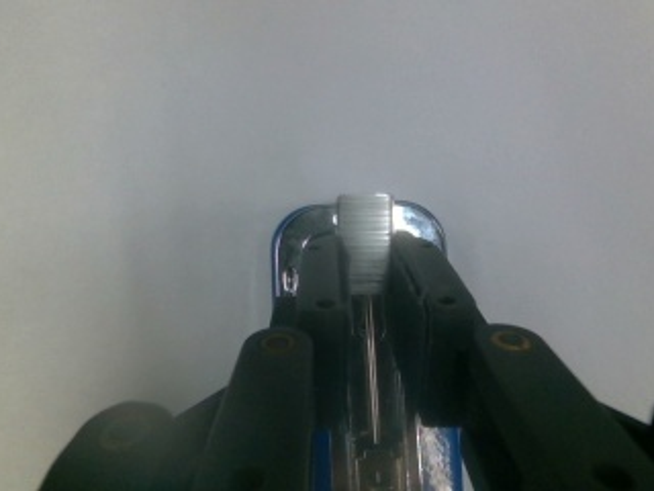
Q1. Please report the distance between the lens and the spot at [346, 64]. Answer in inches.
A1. 6.5

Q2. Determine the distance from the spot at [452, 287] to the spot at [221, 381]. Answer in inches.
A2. 3.7

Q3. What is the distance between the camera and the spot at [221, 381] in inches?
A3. 5.7

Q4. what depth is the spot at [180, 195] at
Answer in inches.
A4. 6.2

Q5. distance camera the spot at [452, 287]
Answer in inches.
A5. 3.1

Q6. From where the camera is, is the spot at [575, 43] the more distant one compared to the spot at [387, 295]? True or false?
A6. true

